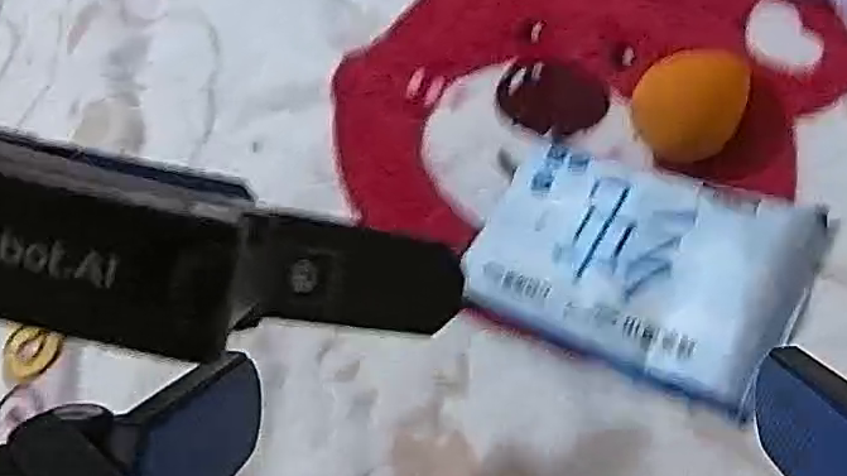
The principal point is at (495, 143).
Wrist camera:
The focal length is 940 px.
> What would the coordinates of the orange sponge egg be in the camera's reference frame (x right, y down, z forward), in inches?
(2.7, -0.7, 13.6)
